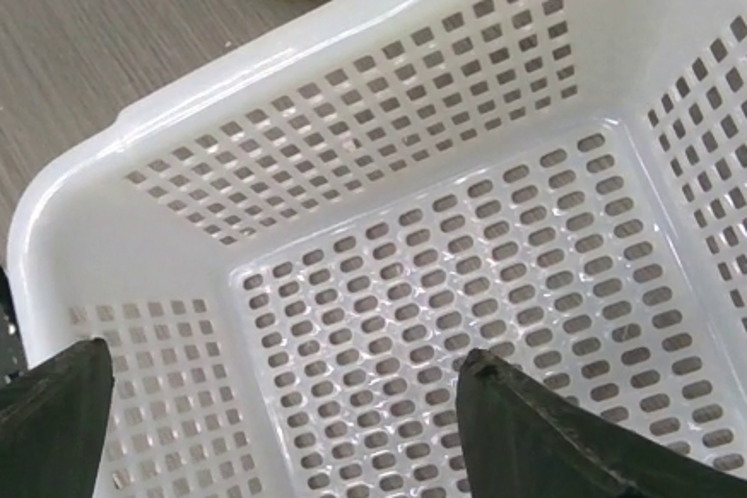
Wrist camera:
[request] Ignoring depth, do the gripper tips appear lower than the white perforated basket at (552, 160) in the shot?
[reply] Yes.
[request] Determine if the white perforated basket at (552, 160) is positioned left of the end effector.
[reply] no
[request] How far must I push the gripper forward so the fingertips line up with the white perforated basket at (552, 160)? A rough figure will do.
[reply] Approximately 0.15 metres.
